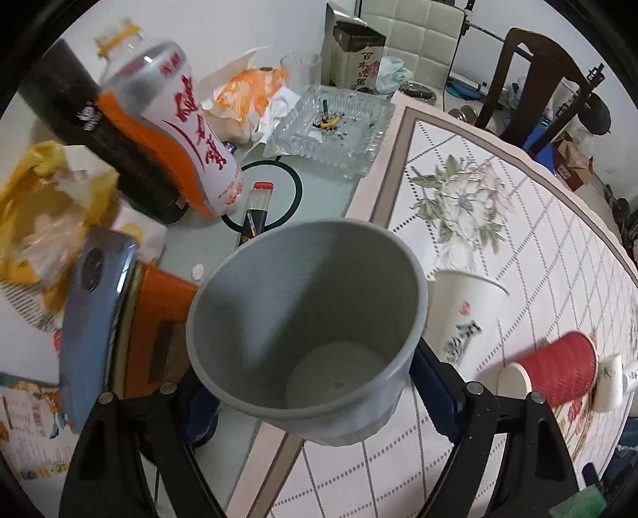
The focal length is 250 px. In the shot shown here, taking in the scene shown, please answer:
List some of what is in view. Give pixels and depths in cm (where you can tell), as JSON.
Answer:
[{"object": "grey plastic cup", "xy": [307, 318], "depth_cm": 14.3}, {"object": "dark cylinder", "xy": [99, 131]}, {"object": "glass ashtray", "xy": [330, 131]}, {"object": "phone", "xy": [91, 326]}, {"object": "orange box", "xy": [160, 330], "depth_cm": 13.9}]

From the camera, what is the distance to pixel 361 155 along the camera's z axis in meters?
0.254

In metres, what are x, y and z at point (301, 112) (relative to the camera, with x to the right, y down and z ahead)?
(-0.025, -0.199, 0.264)

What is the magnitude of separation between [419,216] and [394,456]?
0.252m

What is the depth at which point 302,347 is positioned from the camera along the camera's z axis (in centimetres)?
15.2

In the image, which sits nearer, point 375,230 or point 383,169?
point 375,230

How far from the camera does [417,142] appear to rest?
271 mm

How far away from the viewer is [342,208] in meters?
0.252

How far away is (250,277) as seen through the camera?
114 millimetres

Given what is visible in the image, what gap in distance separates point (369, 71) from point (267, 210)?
25.38 inches

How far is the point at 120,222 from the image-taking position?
0.156m

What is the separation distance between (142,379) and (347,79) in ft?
2.668

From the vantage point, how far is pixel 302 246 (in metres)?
0.117

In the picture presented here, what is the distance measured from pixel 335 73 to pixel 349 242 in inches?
29.69

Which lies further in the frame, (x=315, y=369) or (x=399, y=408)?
(x=399, y=408)

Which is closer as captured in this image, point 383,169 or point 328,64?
point 383,169

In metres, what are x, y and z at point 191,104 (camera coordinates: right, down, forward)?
(-0.088, -0.113, 0.120)

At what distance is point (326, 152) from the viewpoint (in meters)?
0.252
